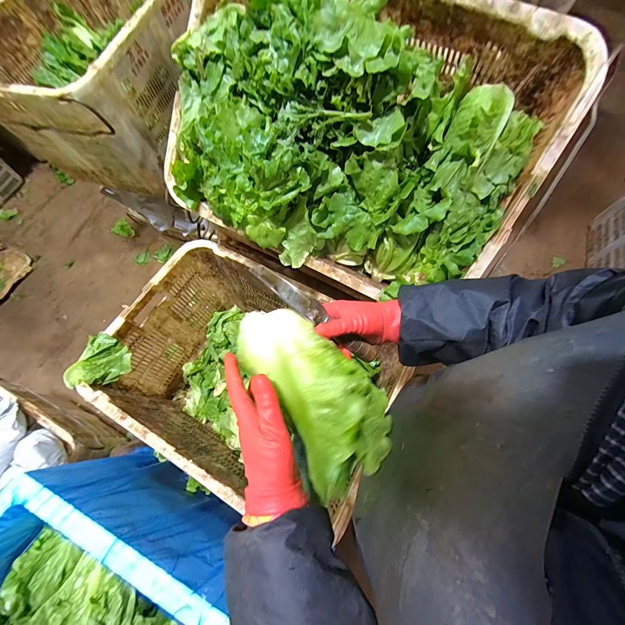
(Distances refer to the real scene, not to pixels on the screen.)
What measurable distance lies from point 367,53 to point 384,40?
0.103 feet

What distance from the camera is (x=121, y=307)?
1.465 metres

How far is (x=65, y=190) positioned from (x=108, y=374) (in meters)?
1.660

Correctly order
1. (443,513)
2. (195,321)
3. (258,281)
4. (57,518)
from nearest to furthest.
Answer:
(443,513)
(57,518)
(258,281)
(195,321)

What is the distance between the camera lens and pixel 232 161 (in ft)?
1.618

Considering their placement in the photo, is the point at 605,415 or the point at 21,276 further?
the point at 21,276

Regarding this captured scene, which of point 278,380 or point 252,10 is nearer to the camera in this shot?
point 278,380

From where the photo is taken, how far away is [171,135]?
1.999 ft

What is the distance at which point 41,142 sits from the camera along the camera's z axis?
31.65 inches

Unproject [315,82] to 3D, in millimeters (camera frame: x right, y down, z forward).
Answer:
(5, -347, 436)

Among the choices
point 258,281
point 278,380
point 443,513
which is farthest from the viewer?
point 258,281

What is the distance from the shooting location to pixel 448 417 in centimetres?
24.6

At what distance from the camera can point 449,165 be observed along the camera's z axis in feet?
1.647

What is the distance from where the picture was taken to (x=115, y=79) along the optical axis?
26.74 inches

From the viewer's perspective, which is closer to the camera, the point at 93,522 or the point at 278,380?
the point at 278,380

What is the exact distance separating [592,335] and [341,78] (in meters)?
0.460

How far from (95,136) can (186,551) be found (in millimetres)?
929

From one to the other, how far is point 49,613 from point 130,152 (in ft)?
3.194

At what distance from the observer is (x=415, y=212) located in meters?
0.519

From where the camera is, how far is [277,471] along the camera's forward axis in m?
0.254

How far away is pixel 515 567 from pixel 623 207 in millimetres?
2222

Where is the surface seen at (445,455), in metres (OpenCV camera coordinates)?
(0.103, 0.111, 0.225)

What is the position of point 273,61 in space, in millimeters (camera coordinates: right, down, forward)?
(-61, -391, 450)
